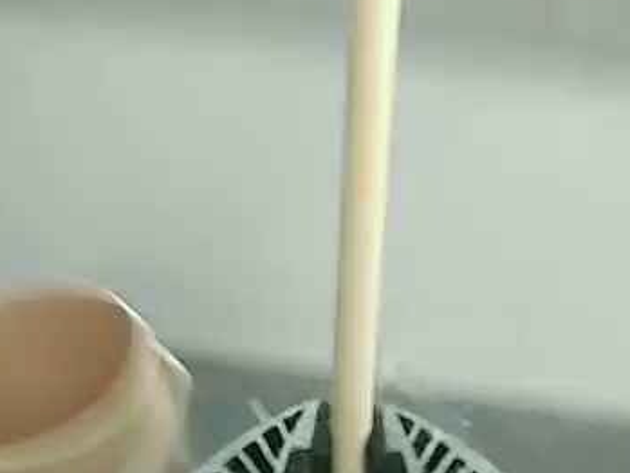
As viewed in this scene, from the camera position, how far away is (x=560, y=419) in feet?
1.524

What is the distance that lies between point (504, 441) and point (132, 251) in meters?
0.257

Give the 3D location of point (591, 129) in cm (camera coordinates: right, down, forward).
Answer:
(14.7, -5.8, 42.3)

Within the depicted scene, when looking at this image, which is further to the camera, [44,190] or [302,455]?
[44,190]

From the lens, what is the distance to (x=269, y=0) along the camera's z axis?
41.5 centimetres

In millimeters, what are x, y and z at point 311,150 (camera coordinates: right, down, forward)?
(-2, -48, 461)

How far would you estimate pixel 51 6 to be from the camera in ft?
1.448

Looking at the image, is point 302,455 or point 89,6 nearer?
point 302,455

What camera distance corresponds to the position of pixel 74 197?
51.1 cm

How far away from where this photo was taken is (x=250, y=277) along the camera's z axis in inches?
20.46

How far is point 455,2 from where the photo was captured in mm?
398

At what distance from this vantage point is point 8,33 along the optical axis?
1.493 feet

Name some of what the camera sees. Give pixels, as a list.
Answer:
- single chopstick (372,134)
- cups (22,405)

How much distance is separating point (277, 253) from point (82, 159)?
12.4 centimetres

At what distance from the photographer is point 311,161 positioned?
0.465 metres

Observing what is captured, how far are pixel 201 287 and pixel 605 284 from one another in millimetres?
253

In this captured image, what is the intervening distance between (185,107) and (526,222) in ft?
0.664
